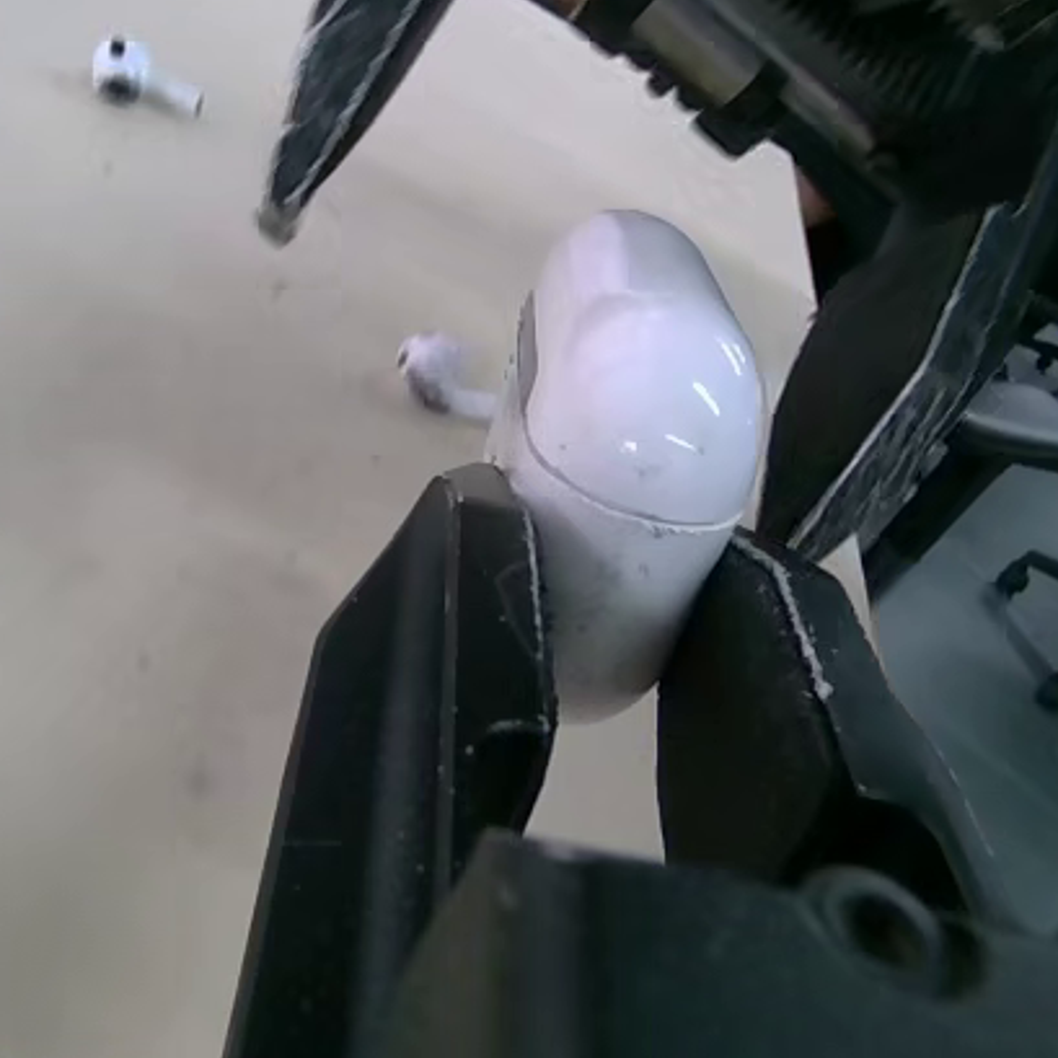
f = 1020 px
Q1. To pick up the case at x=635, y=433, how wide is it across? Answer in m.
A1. 0.021

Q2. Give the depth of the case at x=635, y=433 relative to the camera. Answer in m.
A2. 0.077

